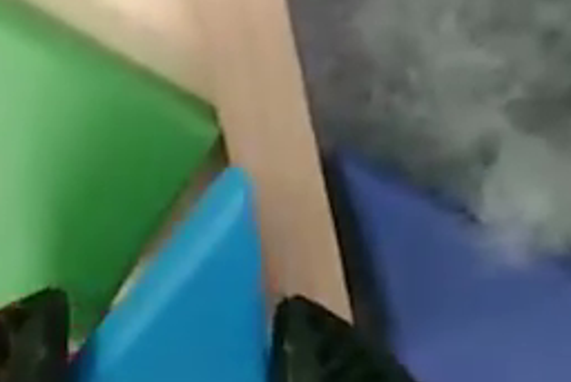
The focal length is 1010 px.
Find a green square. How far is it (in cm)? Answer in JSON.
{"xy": [23, 161], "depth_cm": 13.1}
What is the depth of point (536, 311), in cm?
14.4
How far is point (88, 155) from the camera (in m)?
0.13
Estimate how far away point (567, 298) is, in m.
0.14
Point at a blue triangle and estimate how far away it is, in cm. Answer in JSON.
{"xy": [170, 374], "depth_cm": 13.0}
